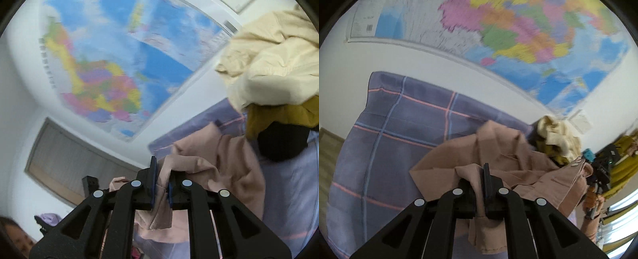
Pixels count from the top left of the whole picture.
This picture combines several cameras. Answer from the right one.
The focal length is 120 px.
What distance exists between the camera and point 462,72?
29.2cm

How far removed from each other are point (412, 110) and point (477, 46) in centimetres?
22.3

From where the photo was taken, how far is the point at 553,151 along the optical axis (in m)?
0.41

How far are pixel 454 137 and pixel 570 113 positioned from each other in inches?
18.37

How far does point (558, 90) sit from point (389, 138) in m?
0.49

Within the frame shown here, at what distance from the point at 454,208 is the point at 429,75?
1.081 feet

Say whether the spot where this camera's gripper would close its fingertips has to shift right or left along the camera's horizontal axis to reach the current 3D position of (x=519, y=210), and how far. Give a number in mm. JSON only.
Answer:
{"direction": "right", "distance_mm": 24}

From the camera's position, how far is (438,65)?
26.7cm

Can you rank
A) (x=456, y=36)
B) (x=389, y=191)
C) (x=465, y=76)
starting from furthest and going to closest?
(x=465, y=76), (x=456, y=36), (x=389, y=191)

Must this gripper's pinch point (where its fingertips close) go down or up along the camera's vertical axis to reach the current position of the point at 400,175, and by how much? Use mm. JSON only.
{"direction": "down", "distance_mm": 39}

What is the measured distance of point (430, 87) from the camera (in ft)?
0.98

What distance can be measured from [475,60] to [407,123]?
0.733ft

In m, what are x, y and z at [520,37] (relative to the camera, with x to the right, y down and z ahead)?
(0.097, -0.227, 0.206)

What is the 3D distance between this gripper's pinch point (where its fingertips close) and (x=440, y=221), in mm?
83

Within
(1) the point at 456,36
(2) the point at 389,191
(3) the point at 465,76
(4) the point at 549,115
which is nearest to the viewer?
(2) the point at 389,191

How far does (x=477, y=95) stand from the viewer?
0.35 meters

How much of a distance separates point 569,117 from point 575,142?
5.53 inches

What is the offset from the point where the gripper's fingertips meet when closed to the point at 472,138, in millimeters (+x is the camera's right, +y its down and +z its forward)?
(-15, -26, 149)

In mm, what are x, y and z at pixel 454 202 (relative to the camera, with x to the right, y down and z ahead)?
(-16, 44, 69)

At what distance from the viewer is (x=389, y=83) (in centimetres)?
25.6

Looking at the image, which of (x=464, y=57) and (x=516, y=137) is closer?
(x=464, y=57)

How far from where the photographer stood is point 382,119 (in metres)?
0.21

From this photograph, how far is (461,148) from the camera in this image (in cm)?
25.5

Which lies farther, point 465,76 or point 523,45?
point 465,76

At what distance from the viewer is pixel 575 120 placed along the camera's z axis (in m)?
0.43

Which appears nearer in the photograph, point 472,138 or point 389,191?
point 389,191

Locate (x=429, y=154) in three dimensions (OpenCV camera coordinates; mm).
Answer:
(-94, 37, 220)
